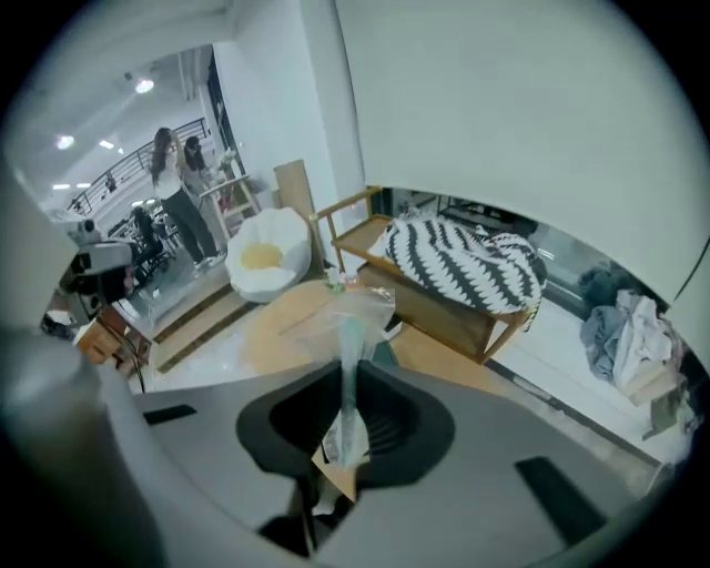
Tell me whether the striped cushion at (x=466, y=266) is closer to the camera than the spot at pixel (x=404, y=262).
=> yes
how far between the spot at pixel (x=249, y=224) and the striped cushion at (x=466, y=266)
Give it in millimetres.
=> Somewhere around 1849 millimetres.
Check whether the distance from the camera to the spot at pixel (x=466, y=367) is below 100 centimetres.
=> yes
